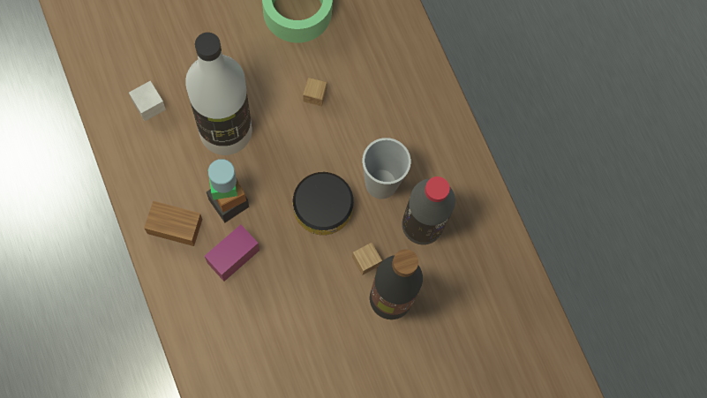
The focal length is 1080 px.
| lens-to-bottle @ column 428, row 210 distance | 1.38 m |
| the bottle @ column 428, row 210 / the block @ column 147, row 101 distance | 0.44 m |
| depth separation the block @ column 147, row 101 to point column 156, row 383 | 0.57 m |
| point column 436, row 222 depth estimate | 1.40 m |
